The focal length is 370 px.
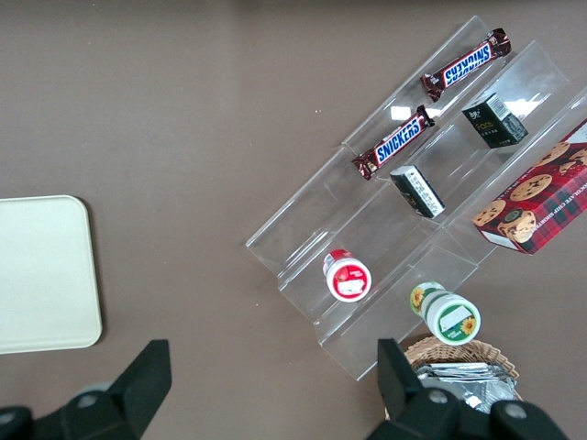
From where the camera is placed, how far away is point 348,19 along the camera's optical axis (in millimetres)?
570

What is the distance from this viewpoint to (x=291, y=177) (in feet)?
1.949

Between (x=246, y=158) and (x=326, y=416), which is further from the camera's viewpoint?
(x=326, y=416)

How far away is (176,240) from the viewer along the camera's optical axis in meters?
0.599

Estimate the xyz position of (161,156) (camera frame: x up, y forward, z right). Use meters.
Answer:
(0.098, 0.582, -0.219)

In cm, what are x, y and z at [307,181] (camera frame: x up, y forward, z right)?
(5.9, 59.5, 1.4)

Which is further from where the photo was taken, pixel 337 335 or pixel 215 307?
pixel 215 307

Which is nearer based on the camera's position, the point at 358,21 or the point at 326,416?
the point at 358,21

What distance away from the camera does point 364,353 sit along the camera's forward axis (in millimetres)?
537

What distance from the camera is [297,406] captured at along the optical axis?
64.2 centimetres

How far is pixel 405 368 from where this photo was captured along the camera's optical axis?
0.116m

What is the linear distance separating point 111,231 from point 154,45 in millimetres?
300

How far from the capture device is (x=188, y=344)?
62.1cm

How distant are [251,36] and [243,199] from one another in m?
0.254

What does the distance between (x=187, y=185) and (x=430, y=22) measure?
0.463 m

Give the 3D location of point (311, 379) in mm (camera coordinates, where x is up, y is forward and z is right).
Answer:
(-284, 636, 21)

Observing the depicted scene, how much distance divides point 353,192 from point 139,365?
0.508 meters

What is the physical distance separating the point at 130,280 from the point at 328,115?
423 millimetres

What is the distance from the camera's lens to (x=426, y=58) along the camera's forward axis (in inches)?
22.89

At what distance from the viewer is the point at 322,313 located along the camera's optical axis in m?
0.584

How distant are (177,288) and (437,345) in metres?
0.438
